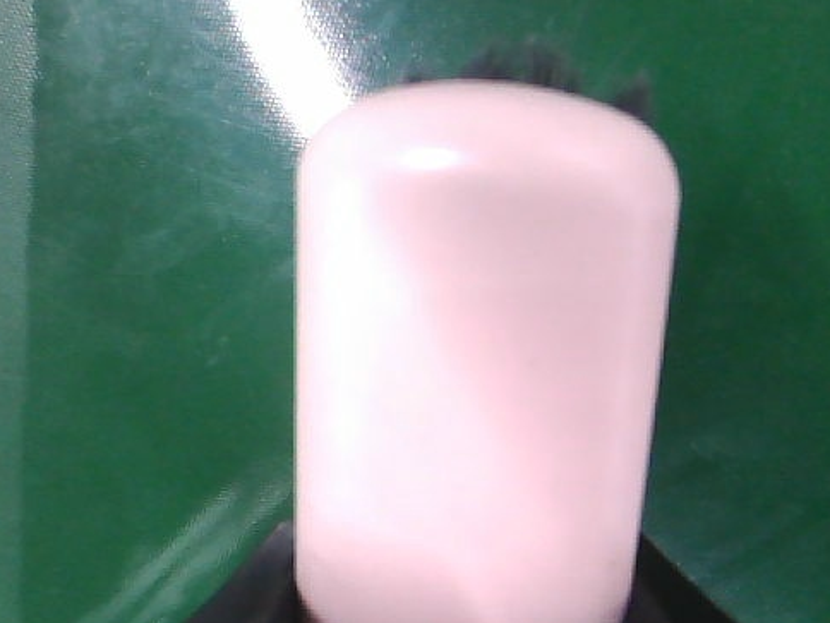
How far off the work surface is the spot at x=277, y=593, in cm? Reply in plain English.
The spot at x=277, y=593 is 13.2 cm above the work surface.
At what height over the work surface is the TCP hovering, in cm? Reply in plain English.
The fingertips are 10.6 cm off the work surface.
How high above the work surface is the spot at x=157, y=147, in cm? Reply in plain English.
Relative to the work surface, the height of the spot at x=157, y=147 is 0.0 cm.
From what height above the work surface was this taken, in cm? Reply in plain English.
The lens's height over the work surface is 21.1 cm.
